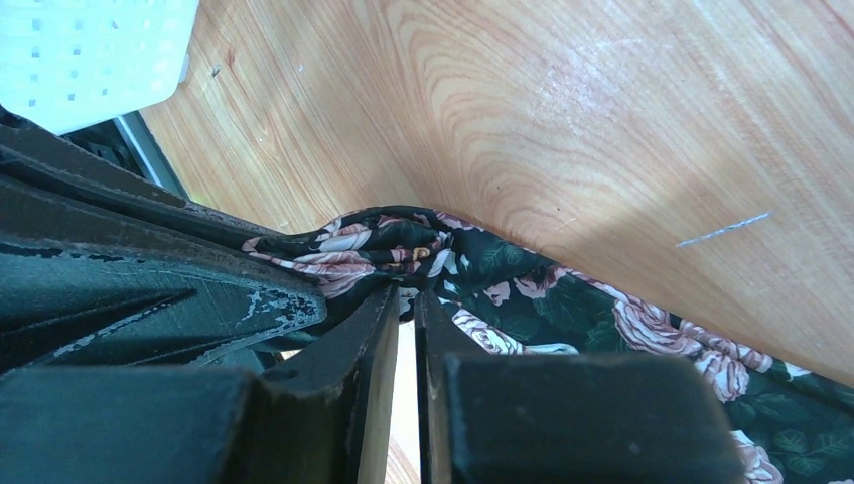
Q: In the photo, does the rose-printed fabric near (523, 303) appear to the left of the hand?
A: No
